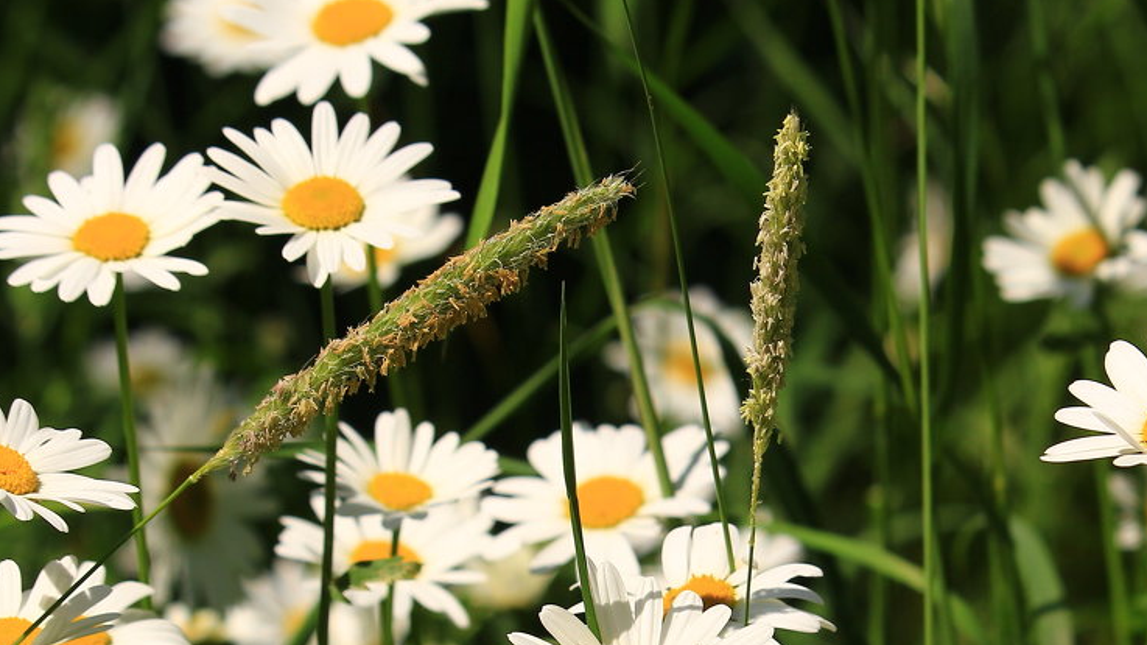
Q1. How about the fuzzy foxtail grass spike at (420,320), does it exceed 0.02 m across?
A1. Nope

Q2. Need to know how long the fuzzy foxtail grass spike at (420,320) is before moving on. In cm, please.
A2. 7.6

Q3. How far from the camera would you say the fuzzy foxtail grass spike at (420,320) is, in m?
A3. 0.399

